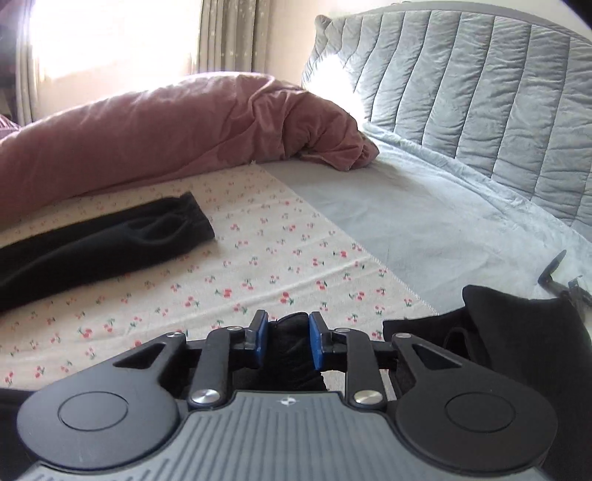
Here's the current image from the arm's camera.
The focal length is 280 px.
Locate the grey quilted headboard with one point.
(x=481, y=93)
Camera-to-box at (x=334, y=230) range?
box not found
